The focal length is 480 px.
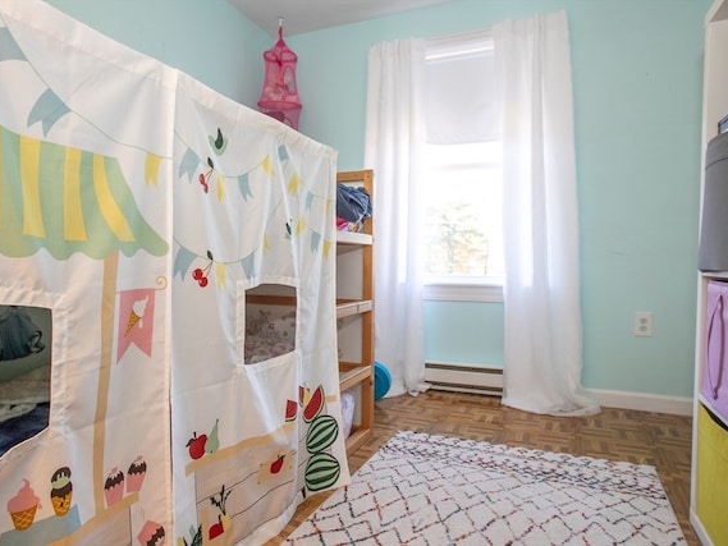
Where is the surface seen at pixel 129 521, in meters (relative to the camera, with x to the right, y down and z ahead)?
(-0.47, 0.50, 0.96)

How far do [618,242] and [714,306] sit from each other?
1352mm

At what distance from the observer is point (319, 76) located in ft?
10.6

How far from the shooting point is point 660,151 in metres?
2.48

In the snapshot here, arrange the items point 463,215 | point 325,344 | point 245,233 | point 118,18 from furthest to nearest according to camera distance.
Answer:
point 463,215, point 118,18, point 325,344, point 245,233

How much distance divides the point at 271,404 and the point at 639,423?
1.88 m

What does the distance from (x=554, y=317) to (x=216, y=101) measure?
207cm

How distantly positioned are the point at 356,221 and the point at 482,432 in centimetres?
113

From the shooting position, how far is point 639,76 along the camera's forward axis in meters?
2.51

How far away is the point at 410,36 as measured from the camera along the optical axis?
2950 millimetres

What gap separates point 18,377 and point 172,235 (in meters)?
0.71

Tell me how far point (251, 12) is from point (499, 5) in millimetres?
1496

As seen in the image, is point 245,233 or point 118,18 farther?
point 118,18

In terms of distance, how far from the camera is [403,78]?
9.45ft

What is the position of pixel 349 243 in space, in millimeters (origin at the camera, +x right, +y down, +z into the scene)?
(-59, -122, 1993)

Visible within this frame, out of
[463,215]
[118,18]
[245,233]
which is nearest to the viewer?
[245,233]

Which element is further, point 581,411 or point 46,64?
point 581,411

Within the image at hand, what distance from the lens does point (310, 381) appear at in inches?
61.6

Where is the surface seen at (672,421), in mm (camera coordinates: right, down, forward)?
(1508, 727, 2358)

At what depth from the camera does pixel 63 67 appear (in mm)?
815

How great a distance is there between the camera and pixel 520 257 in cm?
262

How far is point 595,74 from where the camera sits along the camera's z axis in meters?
2.57

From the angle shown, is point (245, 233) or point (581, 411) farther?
point (581, 411)
